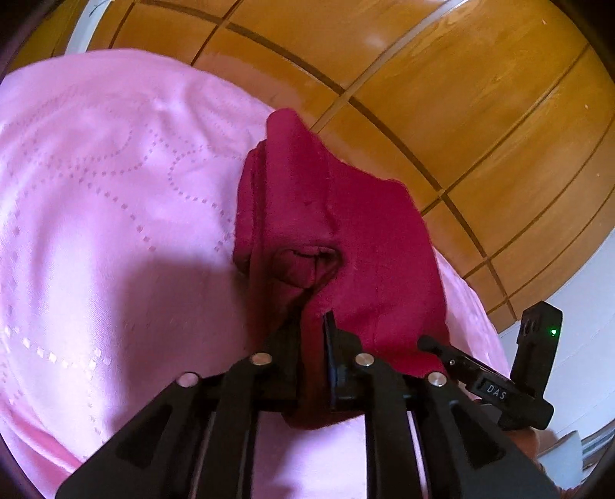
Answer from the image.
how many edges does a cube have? 12
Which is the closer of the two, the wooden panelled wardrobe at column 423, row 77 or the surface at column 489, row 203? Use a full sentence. Measured from the camera, the closer of the wooden panelled wardrobe at column 423, row 77 and the surface at column 489, row 203 is the wooden panelled wardrobe at column 423, row 77.
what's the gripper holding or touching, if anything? dark red cloth
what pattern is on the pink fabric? curving lines of small pale dots
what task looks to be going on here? A dark red cloth is being handled, possibly folded.
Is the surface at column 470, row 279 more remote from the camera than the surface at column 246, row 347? yes
